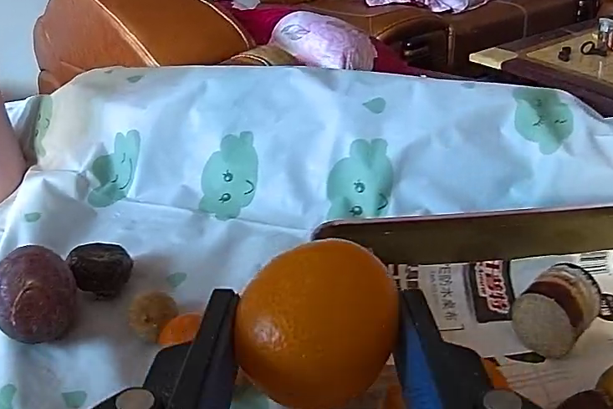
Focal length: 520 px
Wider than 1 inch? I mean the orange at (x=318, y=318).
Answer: Yes
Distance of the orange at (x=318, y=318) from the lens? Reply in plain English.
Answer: The depth of the orange at (x=318, y=318) is 4.1 inches.
